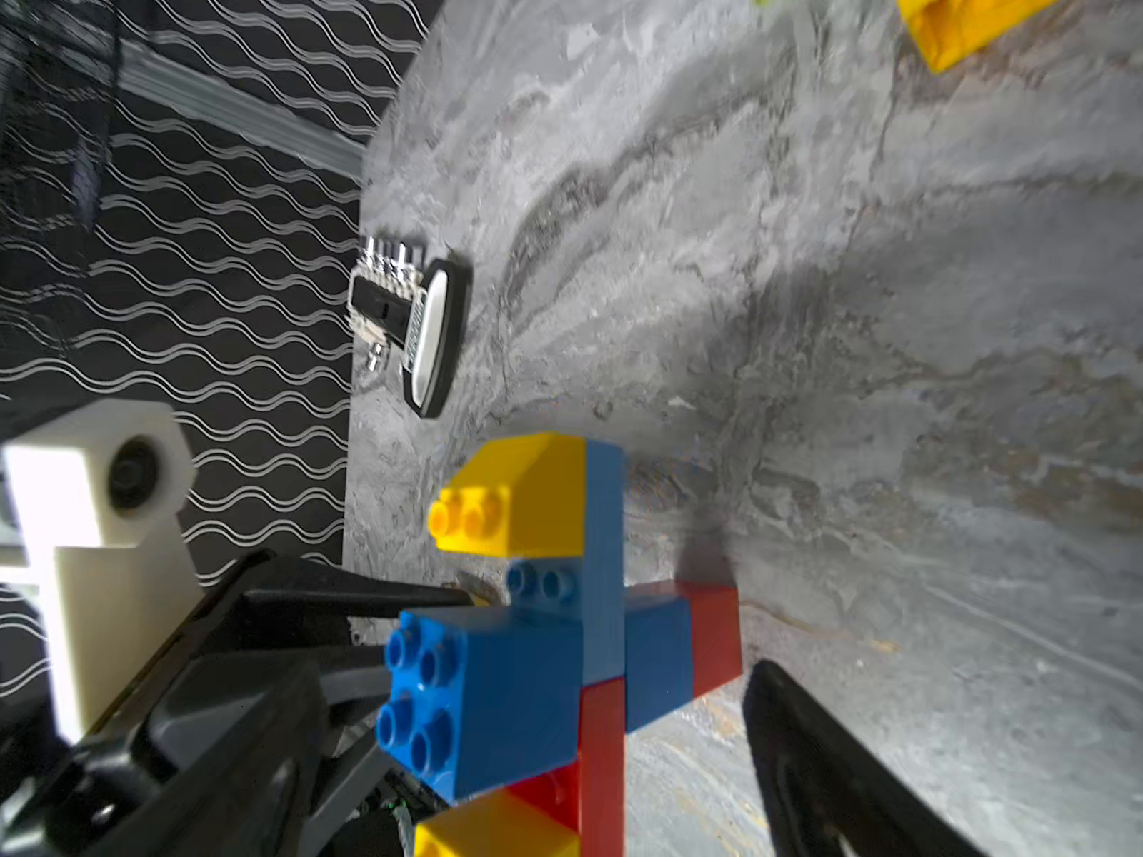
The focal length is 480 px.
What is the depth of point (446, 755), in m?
0.10
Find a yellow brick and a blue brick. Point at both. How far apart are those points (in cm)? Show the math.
Yellow brick: at (509, 507), depth ≈ 10.5 cm
Blue brick: at (481, 712), depth ≈ 10.0 cm
Difference across the image ≈ 3.9 cm
Depth difference = 10.5 − 10.0 = 0.5 cm
Straight-line distance = √(difference across the image² + depth difference²) = √(3.9² + 0.5²) = 3.9 cm
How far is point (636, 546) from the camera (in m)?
0.24
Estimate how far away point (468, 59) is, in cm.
45.1
